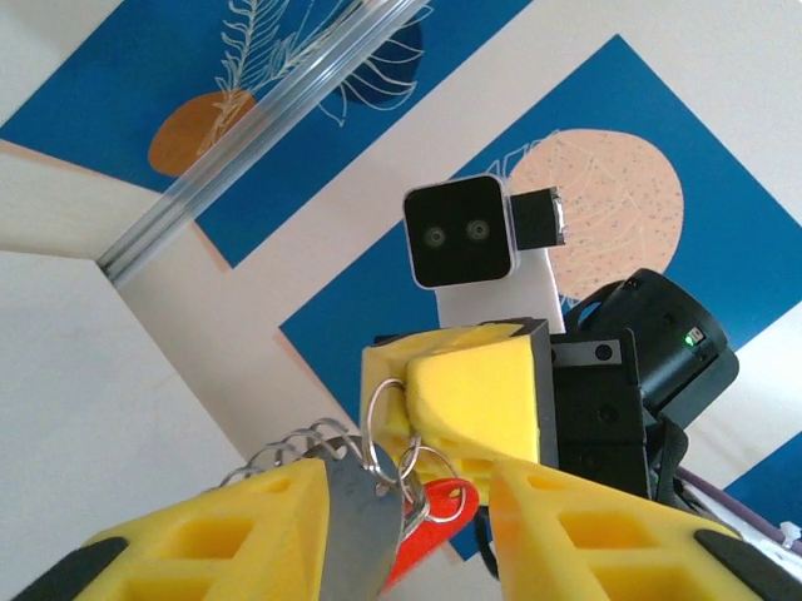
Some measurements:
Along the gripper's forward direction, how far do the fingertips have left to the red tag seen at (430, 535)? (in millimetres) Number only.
13
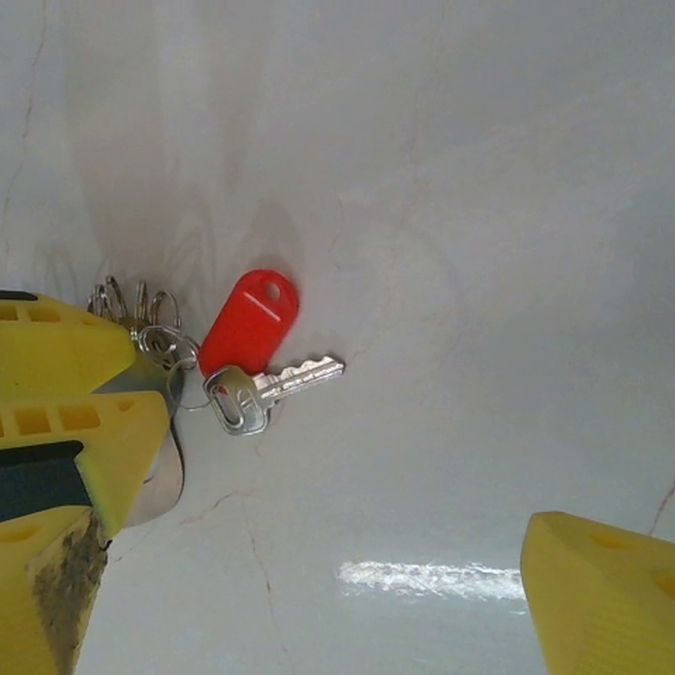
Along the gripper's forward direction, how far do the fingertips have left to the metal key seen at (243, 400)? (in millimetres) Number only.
89
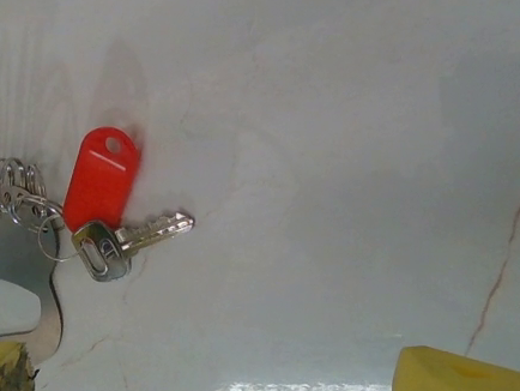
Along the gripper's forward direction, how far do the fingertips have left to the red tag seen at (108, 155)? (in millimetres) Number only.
83
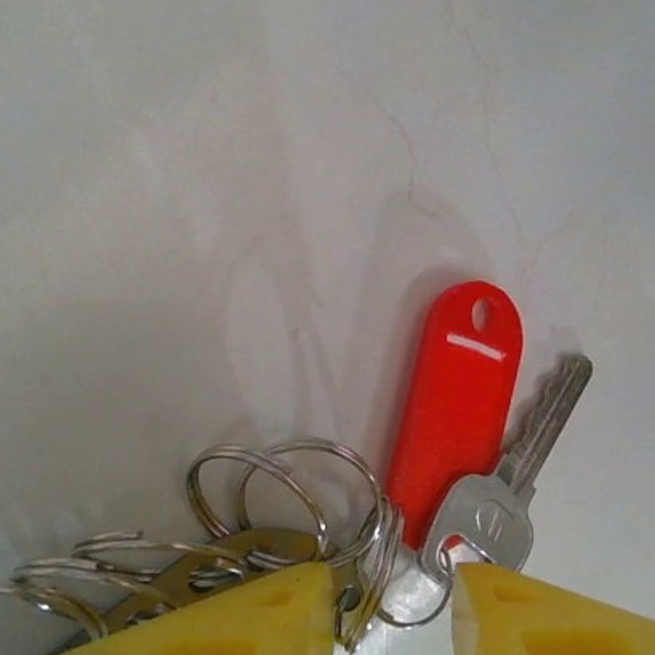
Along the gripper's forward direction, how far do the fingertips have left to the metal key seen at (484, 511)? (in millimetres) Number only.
22
